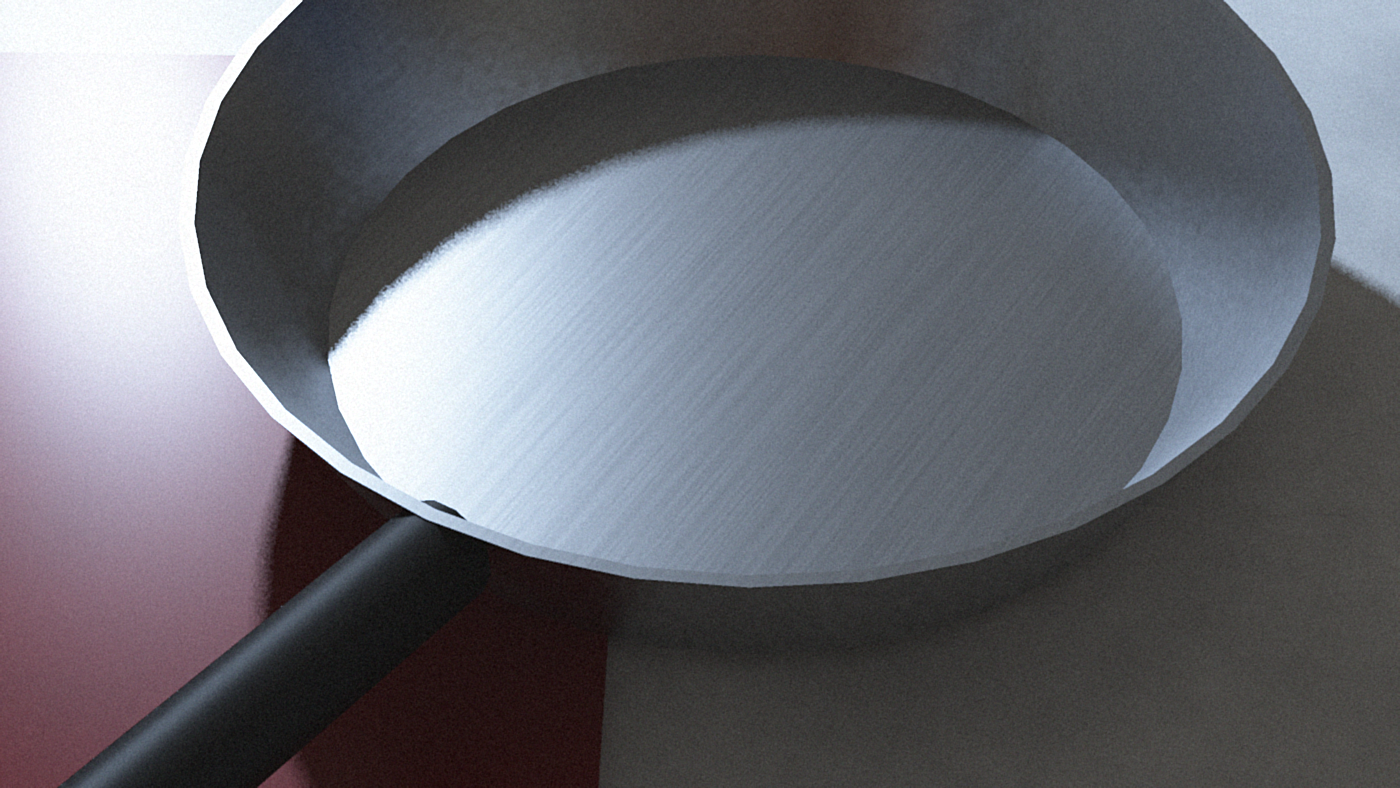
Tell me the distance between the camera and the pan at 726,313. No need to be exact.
673 mm
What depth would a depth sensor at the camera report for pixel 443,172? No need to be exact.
709 mm
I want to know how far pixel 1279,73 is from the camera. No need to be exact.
667 mm
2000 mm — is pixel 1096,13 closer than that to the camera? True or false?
true
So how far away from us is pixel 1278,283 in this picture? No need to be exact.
635 mm
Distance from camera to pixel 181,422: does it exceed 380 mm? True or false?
true
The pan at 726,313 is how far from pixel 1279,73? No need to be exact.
131 mm
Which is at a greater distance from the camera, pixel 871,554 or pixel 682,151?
pixel 682,151
